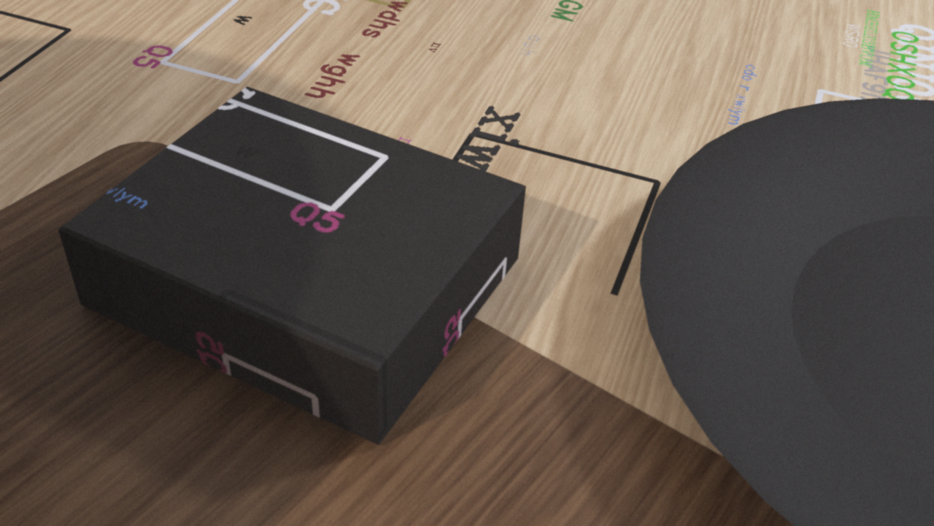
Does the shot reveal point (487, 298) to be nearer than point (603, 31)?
Yes

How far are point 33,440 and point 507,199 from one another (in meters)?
0.124

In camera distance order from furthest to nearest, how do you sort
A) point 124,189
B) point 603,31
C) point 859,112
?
point 603,31 > point 859,112 > point 124,189

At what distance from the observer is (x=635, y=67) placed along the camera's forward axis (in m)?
0.353

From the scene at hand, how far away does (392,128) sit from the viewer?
1.045 feet

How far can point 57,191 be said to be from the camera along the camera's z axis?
0.941 feet

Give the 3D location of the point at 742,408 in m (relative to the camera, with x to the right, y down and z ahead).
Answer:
(0.061, 0.032, 0.221)

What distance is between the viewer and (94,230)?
0.771 ft

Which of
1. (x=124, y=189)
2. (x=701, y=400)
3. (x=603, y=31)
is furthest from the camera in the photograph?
(x=603, y=31)

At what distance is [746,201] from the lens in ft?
0.914

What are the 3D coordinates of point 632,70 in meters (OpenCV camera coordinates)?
(0.058, -0.068, 0.352)

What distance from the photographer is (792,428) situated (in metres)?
0.221

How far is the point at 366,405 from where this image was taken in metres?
0.218

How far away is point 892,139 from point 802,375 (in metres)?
0.102

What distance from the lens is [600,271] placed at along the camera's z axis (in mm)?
274

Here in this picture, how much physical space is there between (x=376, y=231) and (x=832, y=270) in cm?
12.5

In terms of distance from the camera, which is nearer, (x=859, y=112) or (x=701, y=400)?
(x=701, y=400)

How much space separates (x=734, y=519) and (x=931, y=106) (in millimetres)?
165

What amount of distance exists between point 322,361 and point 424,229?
0.044m

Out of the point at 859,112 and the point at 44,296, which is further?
the point at 859,112

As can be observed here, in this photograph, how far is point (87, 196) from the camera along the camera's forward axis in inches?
11.25

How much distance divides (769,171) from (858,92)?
0.277 feet

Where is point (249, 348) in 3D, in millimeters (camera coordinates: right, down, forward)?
(-50, 19, 227)
